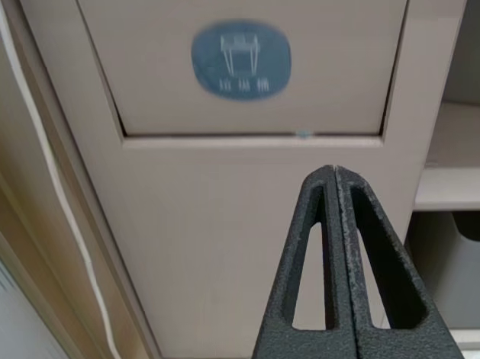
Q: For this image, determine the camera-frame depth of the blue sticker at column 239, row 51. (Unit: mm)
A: Roughly 491 mm.
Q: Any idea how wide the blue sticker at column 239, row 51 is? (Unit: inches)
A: Roughly 3.8 in.
